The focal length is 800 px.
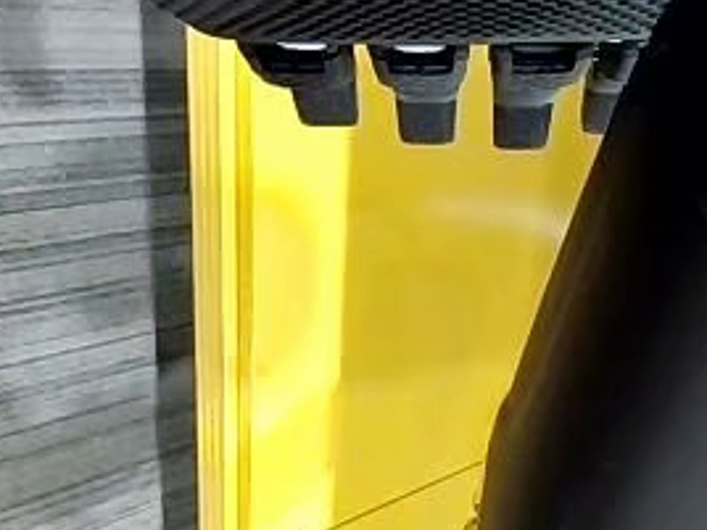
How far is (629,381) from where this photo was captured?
76 mm

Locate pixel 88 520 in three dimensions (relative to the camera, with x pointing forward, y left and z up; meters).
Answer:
(0.784, 0.228, -0.223)

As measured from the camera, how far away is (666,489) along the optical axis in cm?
7.7

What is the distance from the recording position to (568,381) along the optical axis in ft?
0.28

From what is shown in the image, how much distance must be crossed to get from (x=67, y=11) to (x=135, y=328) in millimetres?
270

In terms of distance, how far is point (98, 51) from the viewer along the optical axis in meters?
0.63

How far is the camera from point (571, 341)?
8.4cm

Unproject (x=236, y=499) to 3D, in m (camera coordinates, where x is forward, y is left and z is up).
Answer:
(0.561, 0.073, -0.152)

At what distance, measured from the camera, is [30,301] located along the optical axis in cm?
68.1

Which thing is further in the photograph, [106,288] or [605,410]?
[106,288]

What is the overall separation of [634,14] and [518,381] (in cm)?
4.7

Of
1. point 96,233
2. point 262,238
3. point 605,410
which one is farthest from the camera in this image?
point 96,233

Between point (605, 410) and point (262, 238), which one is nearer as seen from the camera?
point (605, 410)

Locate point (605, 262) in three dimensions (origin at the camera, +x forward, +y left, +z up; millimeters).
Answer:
(79, -26, 0)

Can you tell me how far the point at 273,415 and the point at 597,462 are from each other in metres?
0.48

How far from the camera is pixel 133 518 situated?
2.659 ft

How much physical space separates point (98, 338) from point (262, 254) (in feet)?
0.91

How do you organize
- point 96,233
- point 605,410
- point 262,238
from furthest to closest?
point 96,233 > point 262,238 > point 605,410

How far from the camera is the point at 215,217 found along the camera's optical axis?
1.580ft

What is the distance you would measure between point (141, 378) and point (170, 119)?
234 mm

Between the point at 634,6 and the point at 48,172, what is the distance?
0.62m

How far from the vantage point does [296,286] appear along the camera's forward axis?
0.53 meters

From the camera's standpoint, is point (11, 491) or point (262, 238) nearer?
point (262, 238)
